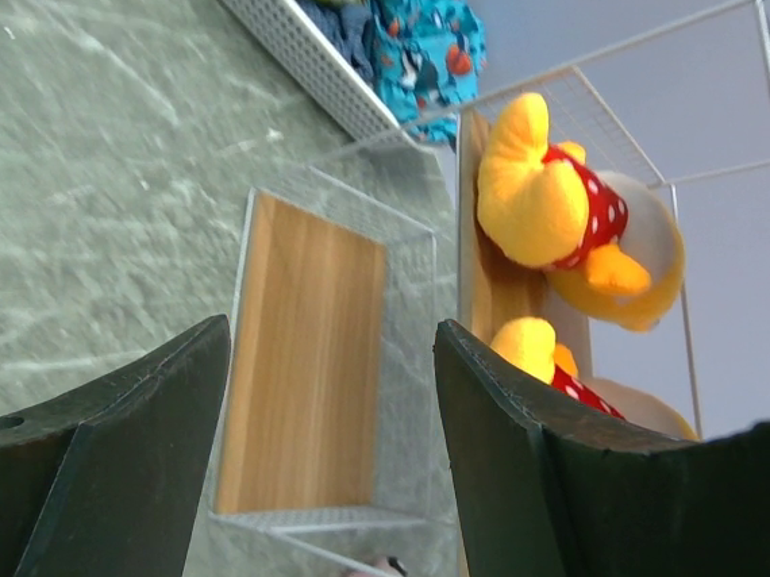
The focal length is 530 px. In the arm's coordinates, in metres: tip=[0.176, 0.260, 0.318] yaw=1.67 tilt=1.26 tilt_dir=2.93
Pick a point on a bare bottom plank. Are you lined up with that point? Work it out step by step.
Bare bottom plank: pixel (305, 361)
Going straight down, the gripper lands at: (39, 371)
Gap right in the picture ≈ 0.234 m
Gap up in the picture ≈ 0.020 m
Picture right, in the arm's axes = (cos(yaw), sin(yaw)) = (cos(1.67), sin(1.67)) = (-0.099, 0.995)
Picture up, in the arm's axes = (-sin(yaw), cos(yaw)) = (-0.995, -0.099)
Move = gap right × picture right + gap up × picture up = 0.234 × (-0.099, 0.995) + 0.020 × (-0.995, -0.099) = (-0.043, 0.231) m
Goal = tip + move = (0.176, 0.260) + (-0.043, 0.231) = (0.133, 0.491) m
Length of the move = √((-0.043)² + 0.231²) = 0.235 m
Lined up (within 0.02 m)? 0.235 ≥ 0.02, so no
